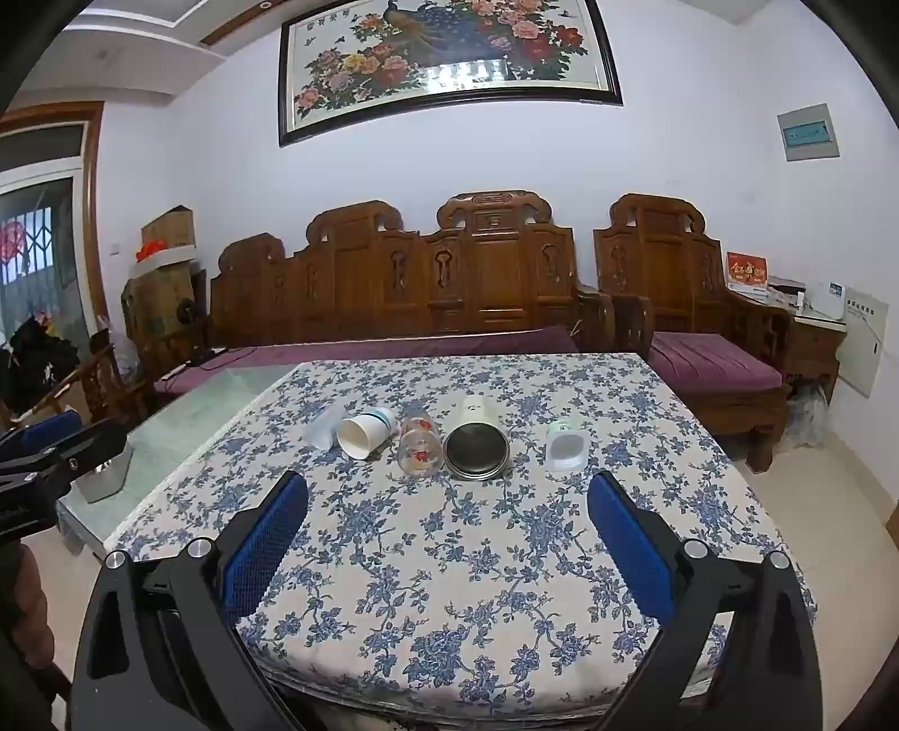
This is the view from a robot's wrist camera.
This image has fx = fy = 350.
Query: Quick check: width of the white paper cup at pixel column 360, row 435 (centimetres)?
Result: 6.2
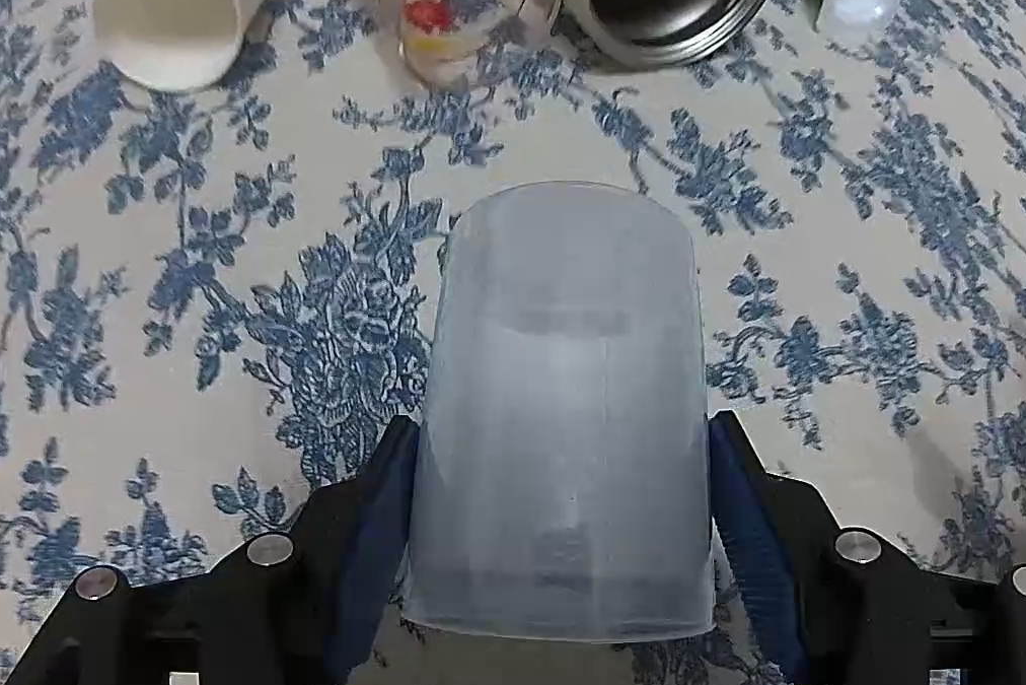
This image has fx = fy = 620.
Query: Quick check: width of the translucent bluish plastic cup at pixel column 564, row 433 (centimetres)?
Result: 4.9
